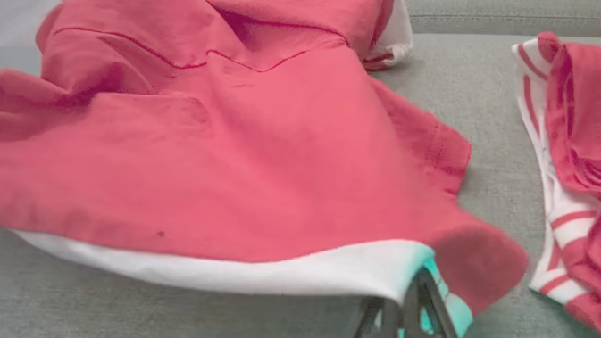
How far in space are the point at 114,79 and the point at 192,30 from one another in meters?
0.055

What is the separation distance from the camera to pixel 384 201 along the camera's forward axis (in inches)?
5.15

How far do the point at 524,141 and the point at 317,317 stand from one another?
0.466ft

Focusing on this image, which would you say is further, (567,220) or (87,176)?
(87,176)

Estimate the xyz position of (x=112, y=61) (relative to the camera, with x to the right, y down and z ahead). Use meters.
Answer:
(-0.094, -0.054, 0.263)

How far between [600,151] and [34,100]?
0.903 feet

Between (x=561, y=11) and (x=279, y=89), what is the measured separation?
0.402 meters

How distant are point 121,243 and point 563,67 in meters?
0.193

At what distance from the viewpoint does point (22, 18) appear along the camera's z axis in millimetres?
1766

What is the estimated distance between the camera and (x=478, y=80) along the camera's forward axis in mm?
272

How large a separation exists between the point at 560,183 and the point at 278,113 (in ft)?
0.407

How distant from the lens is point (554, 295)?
0.137 meters

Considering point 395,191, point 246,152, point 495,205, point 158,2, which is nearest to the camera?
point 395,191

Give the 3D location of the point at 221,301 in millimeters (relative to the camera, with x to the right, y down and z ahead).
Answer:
(-29, 49, 167)

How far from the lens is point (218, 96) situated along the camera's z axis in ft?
0.793

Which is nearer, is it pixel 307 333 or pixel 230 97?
pixel 307 333

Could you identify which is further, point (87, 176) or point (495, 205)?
point (87, 176)

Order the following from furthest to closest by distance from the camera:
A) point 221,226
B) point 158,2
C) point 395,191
point 158,2, point 221,226, point 395,191

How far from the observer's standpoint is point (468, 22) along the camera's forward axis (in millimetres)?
485

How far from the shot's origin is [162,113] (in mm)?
243

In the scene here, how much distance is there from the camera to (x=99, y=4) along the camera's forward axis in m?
0.287

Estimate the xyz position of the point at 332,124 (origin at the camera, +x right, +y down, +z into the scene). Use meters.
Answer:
(0.013, -0.017, 0.176)

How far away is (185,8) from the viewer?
30.0 centimetres
